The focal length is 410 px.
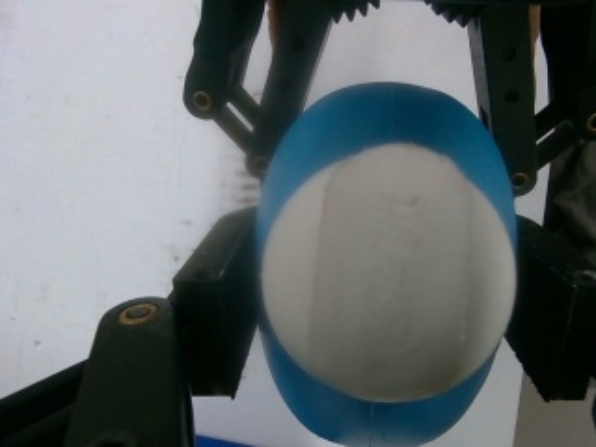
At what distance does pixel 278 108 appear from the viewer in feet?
0.338

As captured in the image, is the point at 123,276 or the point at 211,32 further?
the point at 123,276

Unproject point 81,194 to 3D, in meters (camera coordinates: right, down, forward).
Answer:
(-0.188, -0.025, 0.369)

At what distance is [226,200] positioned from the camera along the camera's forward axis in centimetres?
34.5

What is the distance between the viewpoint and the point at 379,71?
0.325m

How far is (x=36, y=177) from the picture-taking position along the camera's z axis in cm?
37.7

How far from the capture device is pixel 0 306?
0.380 m

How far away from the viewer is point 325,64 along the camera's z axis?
33.3 centimetres

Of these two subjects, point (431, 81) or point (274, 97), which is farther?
point (431, 81)

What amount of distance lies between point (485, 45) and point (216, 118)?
0.222 ft

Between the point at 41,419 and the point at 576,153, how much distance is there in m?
0.480

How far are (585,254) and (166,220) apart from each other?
397 millimetres

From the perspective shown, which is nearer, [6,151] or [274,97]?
[274,97]

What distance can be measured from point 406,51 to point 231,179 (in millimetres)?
178

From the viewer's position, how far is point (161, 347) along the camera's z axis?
66mm

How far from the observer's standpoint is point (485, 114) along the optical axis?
9.7 centimetres

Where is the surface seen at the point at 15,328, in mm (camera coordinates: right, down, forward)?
(-248, 93, 377)

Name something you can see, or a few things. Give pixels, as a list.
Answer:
- white cap (390, 280)
